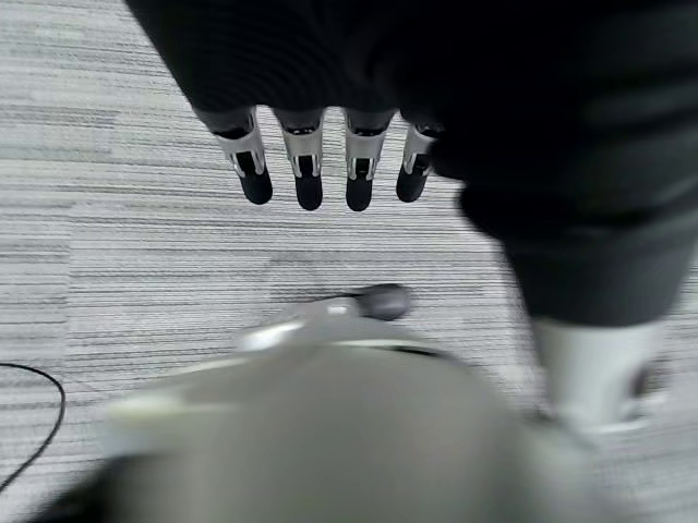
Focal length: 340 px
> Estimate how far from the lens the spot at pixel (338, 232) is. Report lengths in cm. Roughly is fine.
69 cm
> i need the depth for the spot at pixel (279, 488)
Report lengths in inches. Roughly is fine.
6 in
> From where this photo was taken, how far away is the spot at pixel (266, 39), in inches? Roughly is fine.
2 in
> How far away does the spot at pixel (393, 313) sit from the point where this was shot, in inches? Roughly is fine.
25 in
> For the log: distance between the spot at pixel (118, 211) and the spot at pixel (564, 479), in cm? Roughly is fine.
72 cm
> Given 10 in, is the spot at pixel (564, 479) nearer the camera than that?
yes
